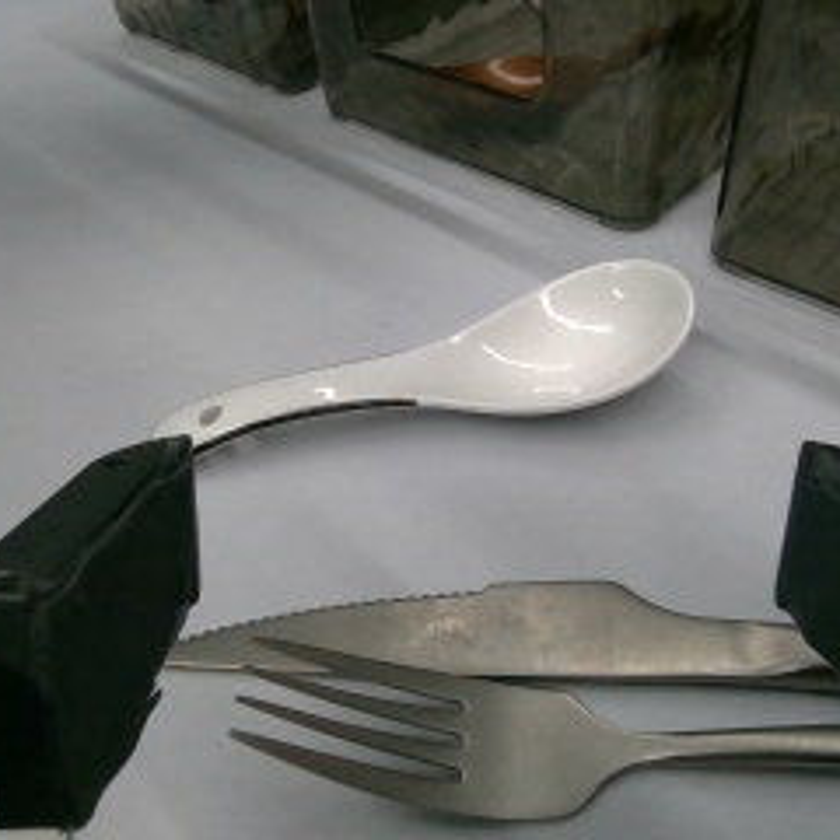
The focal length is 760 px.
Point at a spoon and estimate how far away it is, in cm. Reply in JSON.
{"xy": [579, 341], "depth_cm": 18.2}
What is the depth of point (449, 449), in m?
0.18
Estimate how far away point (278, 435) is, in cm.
18.9
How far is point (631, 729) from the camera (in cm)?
13.1
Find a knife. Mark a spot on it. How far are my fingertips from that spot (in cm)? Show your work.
Where the fingertips would meet: pixel (472, 464), depth ≈ 11.2 cm
Knife: pixel (575, 631), depth ≈ 14.3 cm
Ahead = object depth - fingertip depth = 14.3 - 11.2 = 3.1 cm
Right of the fingertips ≈ 2.2 cm
Down from the fingertips ≈ 3.3 cm
Total distance = sqrt(ahead^2 + right^2 + down^2) = sqrt(3.1^2 + 2.2^2 + 3.3^2) = 5.0 cm
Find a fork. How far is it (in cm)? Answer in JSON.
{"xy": [519, 754], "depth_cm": 12.9}
